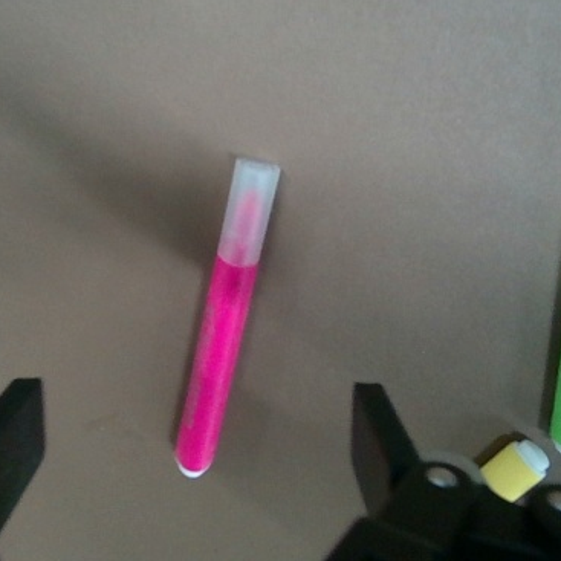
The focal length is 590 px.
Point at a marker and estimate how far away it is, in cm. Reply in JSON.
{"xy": [226, 326], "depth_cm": 21.6}
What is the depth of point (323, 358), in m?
0.225
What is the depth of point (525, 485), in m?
0.223
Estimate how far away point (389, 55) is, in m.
0.189
